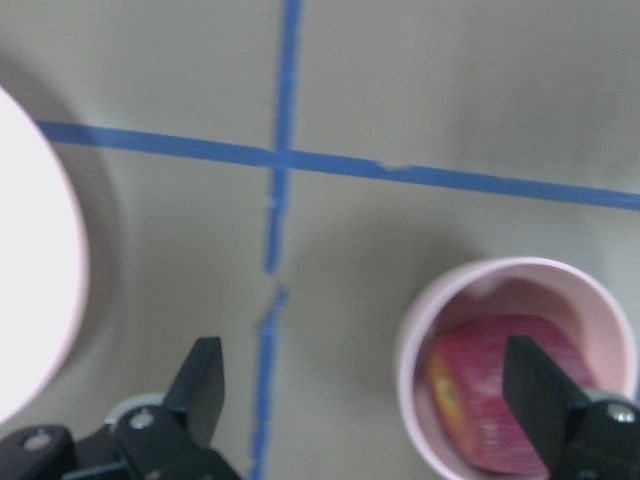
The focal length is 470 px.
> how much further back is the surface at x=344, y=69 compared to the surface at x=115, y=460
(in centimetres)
15.8
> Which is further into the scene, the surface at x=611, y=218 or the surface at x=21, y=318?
surface at x=611, y=218
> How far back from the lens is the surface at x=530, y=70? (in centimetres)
26.3
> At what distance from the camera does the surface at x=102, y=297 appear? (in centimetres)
24.7
